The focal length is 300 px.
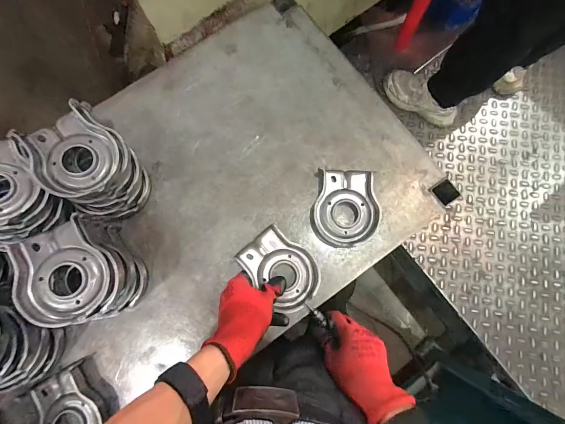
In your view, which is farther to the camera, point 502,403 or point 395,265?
point 395,265

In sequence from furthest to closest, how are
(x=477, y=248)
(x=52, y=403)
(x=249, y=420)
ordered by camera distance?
(x=477, y=248) → (x=52, y=403) → (x=249, y=420)

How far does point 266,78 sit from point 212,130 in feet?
0.452

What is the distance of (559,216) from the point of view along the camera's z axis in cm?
92.7

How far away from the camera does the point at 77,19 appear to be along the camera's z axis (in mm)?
1263

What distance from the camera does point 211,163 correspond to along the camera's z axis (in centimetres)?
51.2

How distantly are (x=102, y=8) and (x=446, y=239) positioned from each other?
166.1 cm

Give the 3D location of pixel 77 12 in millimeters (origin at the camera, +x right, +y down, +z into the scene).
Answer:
(-875, -851, 1253)

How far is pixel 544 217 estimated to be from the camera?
0.934 metres

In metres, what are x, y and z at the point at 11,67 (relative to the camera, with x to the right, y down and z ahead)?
(-1.146, -0.609, 1.246)

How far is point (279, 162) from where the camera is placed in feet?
1.679

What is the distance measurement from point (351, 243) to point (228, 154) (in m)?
0.253

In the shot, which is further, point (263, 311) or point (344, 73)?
point (344, 73)

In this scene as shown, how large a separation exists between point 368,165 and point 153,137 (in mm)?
379

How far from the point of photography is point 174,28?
0.547 metres

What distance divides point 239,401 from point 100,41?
163.4cm

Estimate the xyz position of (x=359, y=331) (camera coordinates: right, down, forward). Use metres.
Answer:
(0.106, 0.165, 0.418)

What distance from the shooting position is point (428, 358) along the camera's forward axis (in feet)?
3.601

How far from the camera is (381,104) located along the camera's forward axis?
0.525 metres

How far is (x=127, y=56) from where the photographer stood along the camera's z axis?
1.113 metres

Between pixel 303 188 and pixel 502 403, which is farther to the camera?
pixel 502 403

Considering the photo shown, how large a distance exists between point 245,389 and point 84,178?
33.9 centimetres

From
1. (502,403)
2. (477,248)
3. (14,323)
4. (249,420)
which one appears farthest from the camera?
(477,248)
